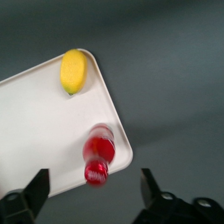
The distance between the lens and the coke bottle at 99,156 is nine inches.
